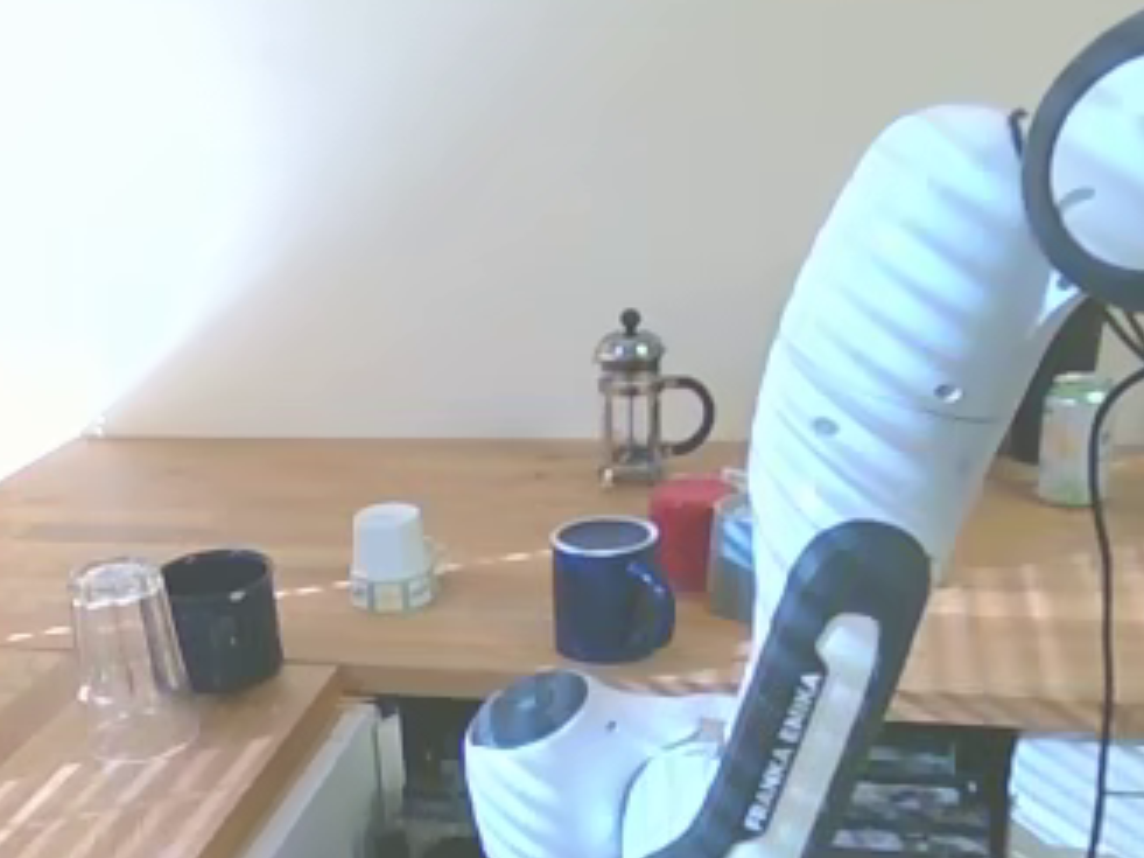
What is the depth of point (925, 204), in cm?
53.7
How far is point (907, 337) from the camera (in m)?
0.554
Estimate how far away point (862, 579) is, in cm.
58.1
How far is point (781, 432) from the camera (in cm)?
60.3
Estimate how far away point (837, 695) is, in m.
0.599
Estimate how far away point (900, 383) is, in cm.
56.3
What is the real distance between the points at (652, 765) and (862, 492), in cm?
21.1
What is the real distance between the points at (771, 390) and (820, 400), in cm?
2.9
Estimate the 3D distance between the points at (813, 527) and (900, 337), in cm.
8.5
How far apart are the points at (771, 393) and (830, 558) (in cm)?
8.1
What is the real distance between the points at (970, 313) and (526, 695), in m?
0.310
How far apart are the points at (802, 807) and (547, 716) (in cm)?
15.4
